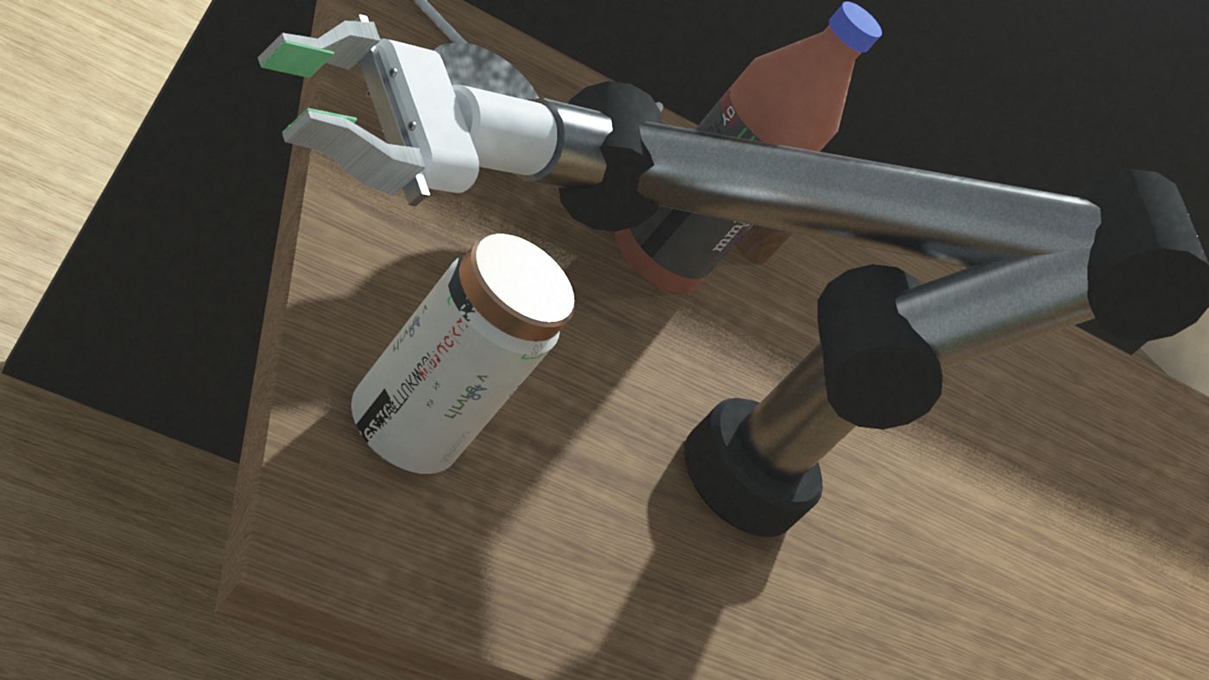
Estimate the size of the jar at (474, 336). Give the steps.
Physical size ≈ 13.3 cm
Edges: (375, 452), (546, 254)
Size in pixels = √((546 − 375)² + (452 − 254)²) = 262 px
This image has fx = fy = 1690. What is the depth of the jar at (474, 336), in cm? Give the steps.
Depth = focal length × physical size ÷ size in pixels = 1690 × 13.3 ÷ 262 = 85.8 cm
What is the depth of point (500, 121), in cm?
92.8
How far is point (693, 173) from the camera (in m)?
0.984
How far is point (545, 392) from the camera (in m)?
0.976
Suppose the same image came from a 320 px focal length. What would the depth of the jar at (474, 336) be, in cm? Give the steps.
Depth = focal length × physical size ÷ size in pixels = 320 × 13.3 ÷ 262 = 16.2 cm
